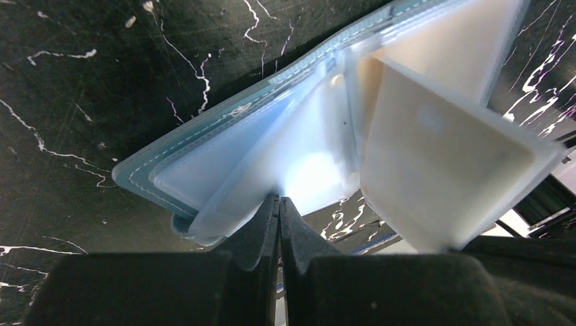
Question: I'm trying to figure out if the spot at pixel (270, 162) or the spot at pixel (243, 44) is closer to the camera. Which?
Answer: The spot at pixel (243, 44)

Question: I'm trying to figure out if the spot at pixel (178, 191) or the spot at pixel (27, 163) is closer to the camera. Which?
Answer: The spot at pixel (27, 163)

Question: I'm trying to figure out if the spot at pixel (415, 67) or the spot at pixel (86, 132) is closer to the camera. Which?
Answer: The spot at pixel (86, 132)

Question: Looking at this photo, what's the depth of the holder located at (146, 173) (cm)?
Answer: 10.1 centimetres

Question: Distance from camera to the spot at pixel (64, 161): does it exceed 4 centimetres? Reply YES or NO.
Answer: YES

